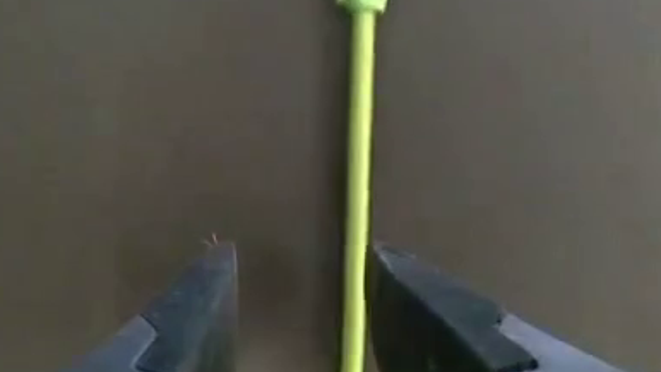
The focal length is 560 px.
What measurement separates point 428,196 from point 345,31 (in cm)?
3.9

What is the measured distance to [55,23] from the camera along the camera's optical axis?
0.373ft

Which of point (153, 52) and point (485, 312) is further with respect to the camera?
point (153, 52)

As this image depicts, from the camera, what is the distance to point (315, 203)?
12.0 centimetres

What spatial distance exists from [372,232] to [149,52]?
0.061 m

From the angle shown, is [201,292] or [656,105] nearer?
[201,292]

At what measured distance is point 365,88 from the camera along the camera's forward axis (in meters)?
0.116

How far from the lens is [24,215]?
0.378ft

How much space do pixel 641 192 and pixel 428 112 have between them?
0.154ft

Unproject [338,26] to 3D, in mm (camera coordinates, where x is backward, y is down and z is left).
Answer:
(-118, -34, -1)

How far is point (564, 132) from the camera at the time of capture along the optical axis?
0.401 feet

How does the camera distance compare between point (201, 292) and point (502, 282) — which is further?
point (502, 282)

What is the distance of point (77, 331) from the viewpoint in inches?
4.62

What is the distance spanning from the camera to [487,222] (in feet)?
0.401

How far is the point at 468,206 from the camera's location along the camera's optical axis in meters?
0.122

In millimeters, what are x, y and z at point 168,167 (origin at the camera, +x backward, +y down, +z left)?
(-117, -4, 35)

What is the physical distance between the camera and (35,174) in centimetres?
11.5

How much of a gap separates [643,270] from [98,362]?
11.1cm

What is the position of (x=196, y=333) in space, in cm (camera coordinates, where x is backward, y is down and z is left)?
(-6.6, 1.8, 1.6)

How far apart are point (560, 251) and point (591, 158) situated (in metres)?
0.020
